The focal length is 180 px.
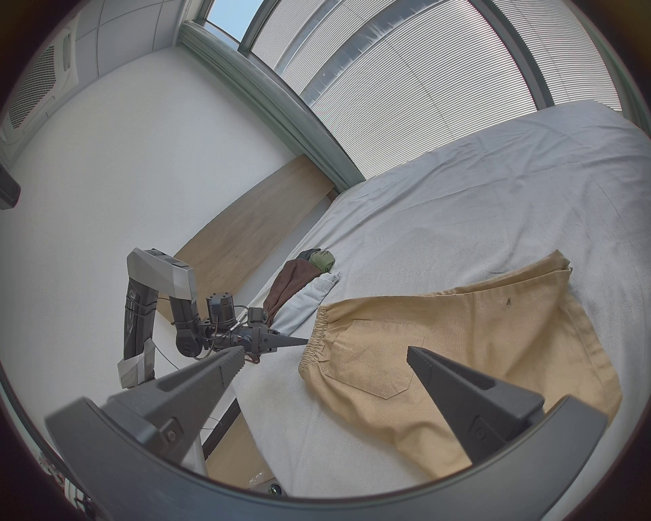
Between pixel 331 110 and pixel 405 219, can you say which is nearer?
pixel 405 219

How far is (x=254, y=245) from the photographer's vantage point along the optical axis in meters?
1.03

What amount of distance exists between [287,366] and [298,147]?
4.934 feet

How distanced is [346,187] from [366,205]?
0.66m

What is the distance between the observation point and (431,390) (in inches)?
2.52

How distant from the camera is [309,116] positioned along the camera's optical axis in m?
1.08

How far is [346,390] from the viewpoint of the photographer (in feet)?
0.69

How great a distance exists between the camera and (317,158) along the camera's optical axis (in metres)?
1.29

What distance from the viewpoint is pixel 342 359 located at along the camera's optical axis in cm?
25.2

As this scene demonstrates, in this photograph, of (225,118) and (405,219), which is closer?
(405,219)

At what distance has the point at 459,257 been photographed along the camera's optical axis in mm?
285

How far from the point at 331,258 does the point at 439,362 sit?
1.873 ft

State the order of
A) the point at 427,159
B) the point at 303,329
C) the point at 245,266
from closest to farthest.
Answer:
the point at 303,329 < the point at 427,159 < the point at 245,266

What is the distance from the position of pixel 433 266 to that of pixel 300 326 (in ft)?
1.24

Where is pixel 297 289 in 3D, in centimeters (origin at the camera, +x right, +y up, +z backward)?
(-8.8, -9.5, -57.0)

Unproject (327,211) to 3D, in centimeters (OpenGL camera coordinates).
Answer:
(1.7, 36.1, -127.4)

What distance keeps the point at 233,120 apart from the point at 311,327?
5.141 feet

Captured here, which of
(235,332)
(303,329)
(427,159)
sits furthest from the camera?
(427,159)

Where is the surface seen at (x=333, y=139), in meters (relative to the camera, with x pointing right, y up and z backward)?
(0.068, 0.980, -1.246)

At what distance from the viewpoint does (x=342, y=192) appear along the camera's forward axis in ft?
4.59

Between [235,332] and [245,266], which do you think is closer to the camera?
[235,332]

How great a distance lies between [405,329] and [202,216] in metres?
1.14

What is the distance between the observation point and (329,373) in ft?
0.83
